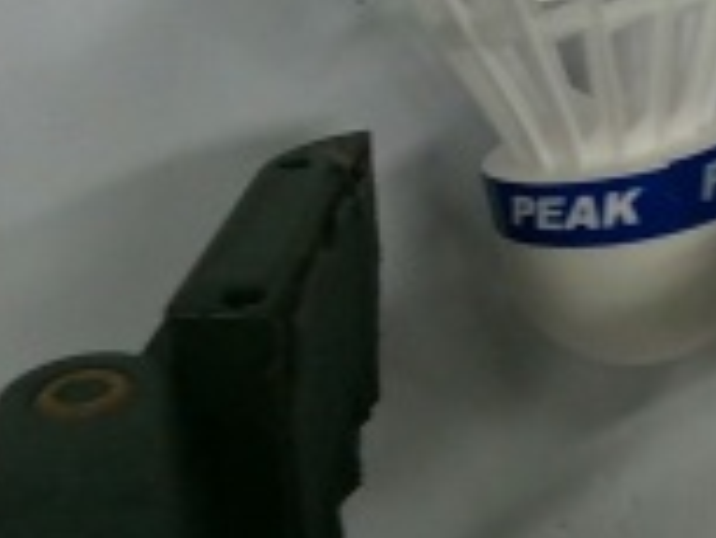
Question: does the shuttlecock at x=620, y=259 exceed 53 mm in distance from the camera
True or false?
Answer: true

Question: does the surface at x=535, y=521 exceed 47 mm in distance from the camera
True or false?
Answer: true

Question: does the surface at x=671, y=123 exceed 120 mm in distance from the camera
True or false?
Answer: false

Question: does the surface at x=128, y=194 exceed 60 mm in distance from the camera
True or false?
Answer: true

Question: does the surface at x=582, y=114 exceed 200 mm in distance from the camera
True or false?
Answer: false

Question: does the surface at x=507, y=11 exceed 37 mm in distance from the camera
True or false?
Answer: true

